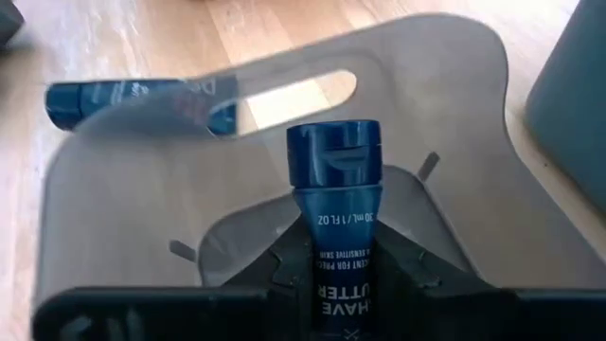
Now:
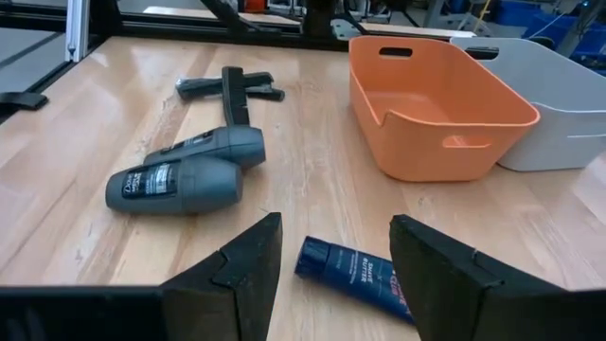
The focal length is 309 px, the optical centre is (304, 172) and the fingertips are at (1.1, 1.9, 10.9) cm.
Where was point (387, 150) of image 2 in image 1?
out of view
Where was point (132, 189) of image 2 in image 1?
out of view
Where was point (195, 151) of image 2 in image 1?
out of view
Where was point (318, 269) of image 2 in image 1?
[74, 111]
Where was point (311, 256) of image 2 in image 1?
[58, 101]
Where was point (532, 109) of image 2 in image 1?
out of view
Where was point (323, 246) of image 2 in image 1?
[71, 87]
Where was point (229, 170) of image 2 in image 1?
out of view
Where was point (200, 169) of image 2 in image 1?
out of view
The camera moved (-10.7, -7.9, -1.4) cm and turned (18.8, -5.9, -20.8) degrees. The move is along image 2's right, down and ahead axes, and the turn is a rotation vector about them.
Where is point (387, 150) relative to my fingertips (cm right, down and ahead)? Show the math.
Same point in image 1: out of view, so can't triangulate
Depth by eye ~ 28.2 cm
Right of the camera = (x - centre x) * depth / focal length = (387 - 304) * 28.2 / 309 = 7.6 cm
Down from the camera = (y - centre y) * depth / focal length = (150 - 172) * 28.2 / 309 = -2.0 cm
Offset = (right, down, depth) - fingertips = (7.6, -2.0, 28.2) - (1.1, 1.9, 10.9) = (6.5, -3.9, 17.3) cm
Between the fingers? no
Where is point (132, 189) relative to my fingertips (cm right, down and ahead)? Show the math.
Same point in image 1: out of view, so can't triangulate
Depth by eye ~ 23.4 cm
Right of the camera ~ -13.2 cm
Down from the camera ~ 1.4 cm
Offset = (right, down, depth) - fingertips = (-13.2, 1.4, 23.4) - (1.1, 1.9, 10.9) = (-14.3, -0.5, 12.5) cm
Between the fingers? no
